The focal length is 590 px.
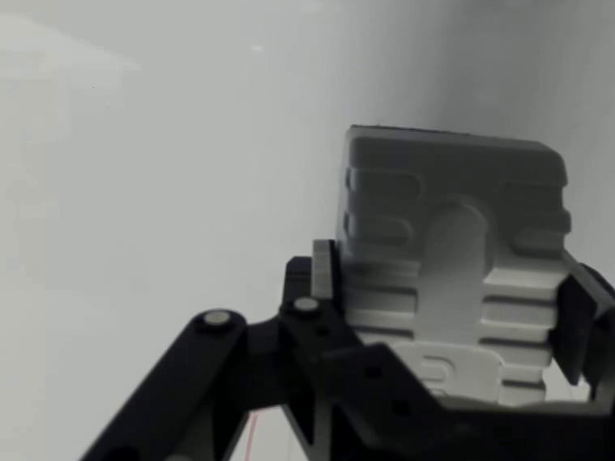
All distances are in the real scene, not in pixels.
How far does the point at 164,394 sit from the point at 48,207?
245 millimetres

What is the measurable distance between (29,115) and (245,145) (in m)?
0.111

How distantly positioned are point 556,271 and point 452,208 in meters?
0.029

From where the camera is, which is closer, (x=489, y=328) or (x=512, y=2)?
(x=489, y=328)

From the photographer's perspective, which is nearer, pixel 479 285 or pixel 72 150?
pixel 479 285

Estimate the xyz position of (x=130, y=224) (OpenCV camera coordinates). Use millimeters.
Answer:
(-95, -3, 314)

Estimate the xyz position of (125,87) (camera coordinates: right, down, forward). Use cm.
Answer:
(-9.1, -7.1, 29.6)

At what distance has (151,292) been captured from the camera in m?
0.324

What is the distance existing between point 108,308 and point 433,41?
222 mm

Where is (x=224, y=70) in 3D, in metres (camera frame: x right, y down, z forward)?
(-0.041, -0.078, 0.291)

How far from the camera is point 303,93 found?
0.963 feet

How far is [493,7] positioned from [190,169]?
0.548 ft

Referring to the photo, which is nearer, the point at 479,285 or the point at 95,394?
the point at 479,285

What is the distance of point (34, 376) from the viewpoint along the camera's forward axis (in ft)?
1.123

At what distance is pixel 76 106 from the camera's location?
0.983 feet

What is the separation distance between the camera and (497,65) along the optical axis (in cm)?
28.8

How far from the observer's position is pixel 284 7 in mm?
282

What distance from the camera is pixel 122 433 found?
0.091 meters

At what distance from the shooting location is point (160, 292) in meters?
0.324

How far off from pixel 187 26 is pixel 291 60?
0.052 meters

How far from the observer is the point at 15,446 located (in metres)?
0.355
